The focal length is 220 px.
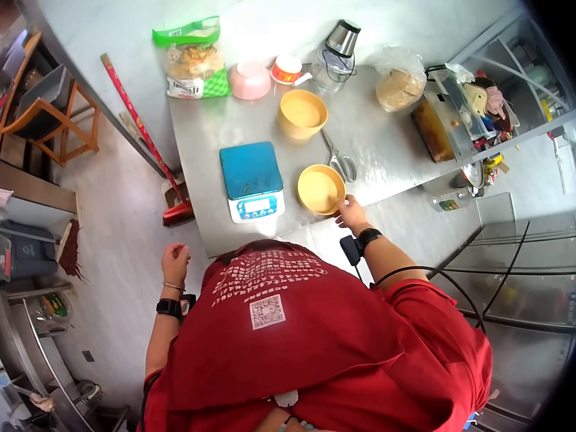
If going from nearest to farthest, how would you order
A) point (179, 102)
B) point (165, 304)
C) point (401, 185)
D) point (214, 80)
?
1. point (165, 304)
2. point (214, 80)
3. point (179, 102)
4. point (401, 185)

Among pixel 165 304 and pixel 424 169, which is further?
pixel 424 169

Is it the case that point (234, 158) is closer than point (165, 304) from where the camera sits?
No

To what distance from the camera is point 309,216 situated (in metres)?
0.641

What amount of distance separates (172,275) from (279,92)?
666mm

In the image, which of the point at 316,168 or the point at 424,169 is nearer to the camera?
the point at 316,168

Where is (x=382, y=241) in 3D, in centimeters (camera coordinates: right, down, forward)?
(20.8, 5.5, 45.1)

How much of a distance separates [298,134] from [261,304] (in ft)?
1.778

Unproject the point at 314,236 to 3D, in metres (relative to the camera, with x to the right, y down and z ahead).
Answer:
(0.177, 0.137, 1.489)

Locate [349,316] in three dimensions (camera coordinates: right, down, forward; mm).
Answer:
(62, 96, 192)

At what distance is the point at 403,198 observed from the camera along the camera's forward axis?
1.697 meters

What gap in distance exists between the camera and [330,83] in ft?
2.470

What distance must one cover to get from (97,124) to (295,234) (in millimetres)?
1812

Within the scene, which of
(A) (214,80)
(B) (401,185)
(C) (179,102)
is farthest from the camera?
(B) (401,185)

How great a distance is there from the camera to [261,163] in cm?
57.5

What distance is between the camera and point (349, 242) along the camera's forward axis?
0.512 meters

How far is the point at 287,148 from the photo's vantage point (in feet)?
2.164

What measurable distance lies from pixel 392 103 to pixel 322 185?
0.489 metres

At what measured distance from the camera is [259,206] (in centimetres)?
58.6

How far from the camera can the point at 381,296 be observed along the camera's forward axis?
0.772ft

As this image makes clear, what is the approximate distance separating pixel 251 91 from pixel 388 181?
563mm

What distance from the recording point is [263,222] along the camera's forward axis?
59.6cm

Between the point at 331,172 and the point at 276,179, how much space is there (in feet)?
0.555
